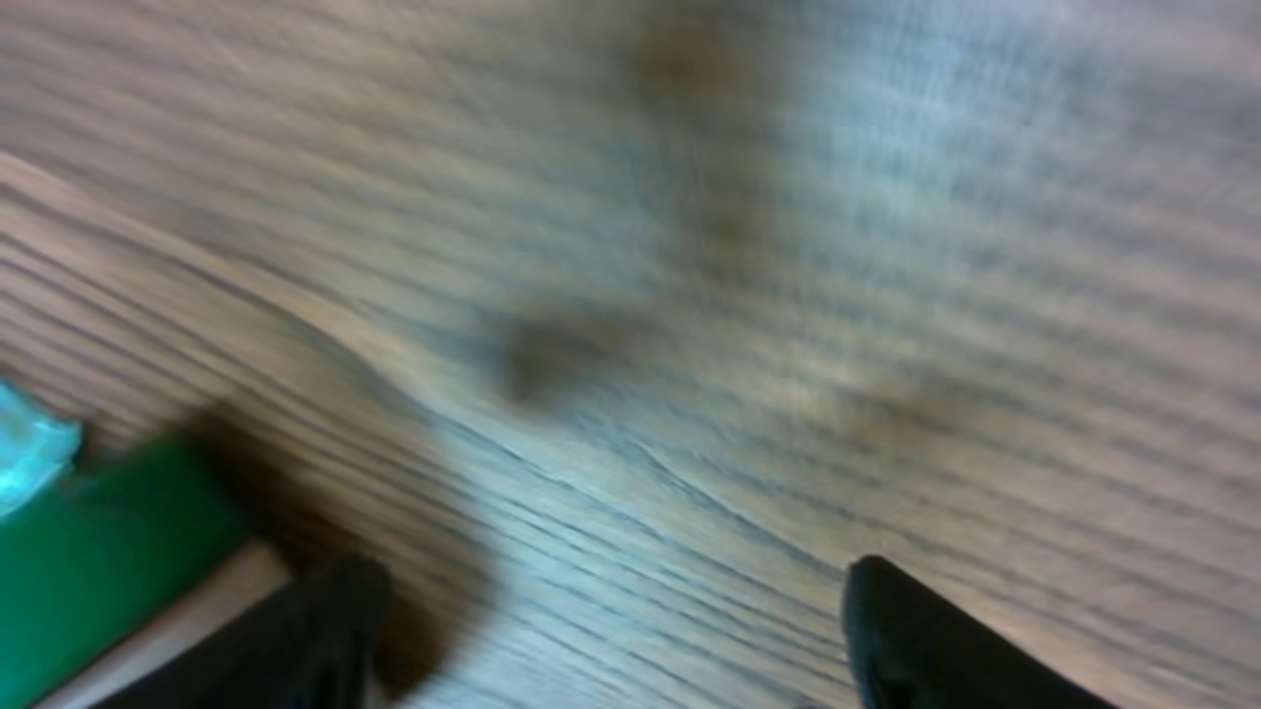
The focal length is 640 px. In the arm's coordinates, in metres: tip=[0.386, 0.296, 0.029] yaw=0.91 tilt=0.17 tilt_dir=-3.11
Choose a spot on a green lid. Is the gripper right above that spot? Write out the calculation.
Green lid: at (121, 538)
Spot straight below the gripper: (642, 482)
Error right in the image ≈ -0.092 m
Error up in the image ≈ -0.006 m
Image right, in the arm's axes = (cos(yaw), sin(yaw)) = (cos(0.91), sin(0.91)) = (0.614, 0.790)
Image up, in the arm's axes = (-sin(yaw), cos(yaw)) = (-0.790, 0.614)
Move = error right × image right + error up × image up = -0.092 × (0.614, 0.790) + (-0.006) × (-0.790, 0.614) = (-0.052, -0.076) m
New position = tip + move = (0.386, 0.296) + (-0.052, -0.076) = (0.334, 0.220) m
Distance to move = √((-0.052)² + (-0.076)²) = 0.092 m
Lined up (within 0.02 m)? 0.092 ≥ 0.02, so no
